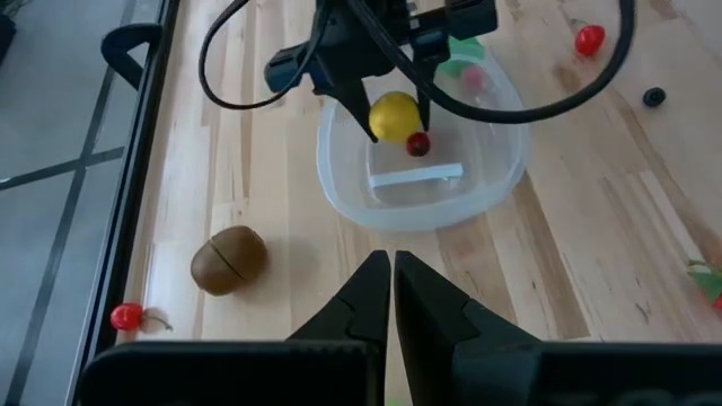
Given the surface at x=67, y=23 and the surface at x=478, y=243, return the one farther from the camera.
Looks like the surface at x=67, y=23.
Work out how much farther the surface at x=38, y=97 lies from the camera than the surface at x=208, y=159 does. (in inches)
The surface at x=38, y=97 sits 84.6 inches further back.
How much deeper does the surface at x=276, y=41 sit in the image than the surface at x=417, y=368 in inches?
Estimated 16.2 inches.
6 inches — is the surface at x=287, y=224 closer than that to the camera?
No.
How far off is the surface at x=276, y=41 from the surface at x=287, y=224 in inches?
About 11.0 inches apart.
